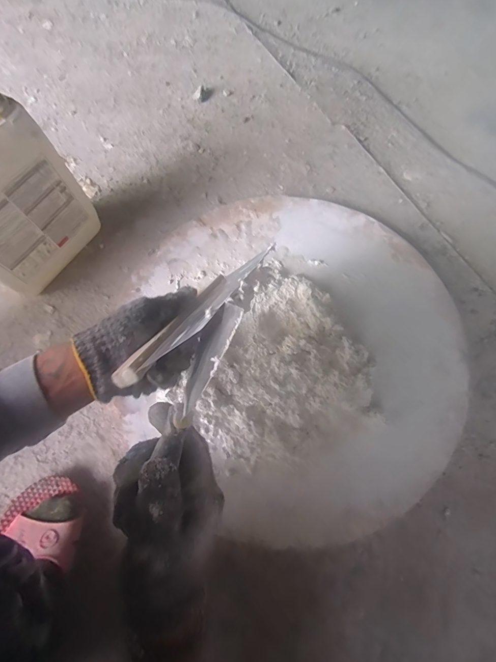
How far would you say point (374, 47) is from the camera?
820mm

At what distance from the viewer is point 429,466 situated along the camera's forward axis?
1.575ft

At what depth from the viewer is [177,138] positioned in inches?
28.49

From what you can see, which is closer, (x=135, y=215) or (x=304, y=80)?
(x=135, y=215)

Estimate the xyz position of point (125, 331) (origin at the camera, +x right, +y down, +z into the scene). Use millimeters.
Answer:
(-114, 1, 302)

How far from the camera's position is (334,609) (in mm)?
466

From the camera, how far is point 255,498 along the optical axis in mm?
485

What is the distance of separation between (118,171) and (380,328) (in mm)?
627

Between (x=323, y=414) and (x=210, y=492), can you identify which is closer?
(x=210, y=492)

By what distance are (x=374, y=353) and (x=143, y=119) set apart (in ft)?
2.362

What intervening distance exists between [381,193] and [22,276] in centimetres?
68.9

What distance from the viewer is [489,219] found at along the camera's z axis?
25.78 inches

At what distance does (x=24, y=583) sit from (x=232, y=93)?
0.932 m

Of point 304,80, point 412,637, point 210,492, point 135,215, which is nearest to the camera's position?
point 210,492

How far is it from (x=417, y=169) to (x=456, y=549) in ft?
2.310

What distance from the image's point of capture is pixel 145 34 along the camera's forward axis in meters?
0.833

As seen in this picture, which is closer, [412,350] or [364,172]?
[412,350]

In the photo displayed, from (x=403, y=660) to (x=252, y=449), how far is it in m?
0.347

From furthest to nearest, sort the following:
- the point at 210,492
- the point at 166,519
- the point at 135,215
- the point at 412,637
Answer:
the point at 135,215
the point at 412,637
the point at 210,492
the point at 166,519

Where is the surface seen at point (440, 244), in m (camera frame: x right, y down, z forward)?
(0.376, -0.170, 0.635)

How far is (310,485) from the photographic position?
1.602 feet

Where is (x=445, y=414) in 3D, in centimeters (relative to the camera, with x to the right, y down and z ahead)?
(30.3, 12.8, 49.9)

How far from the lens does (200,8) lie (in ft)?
2.891
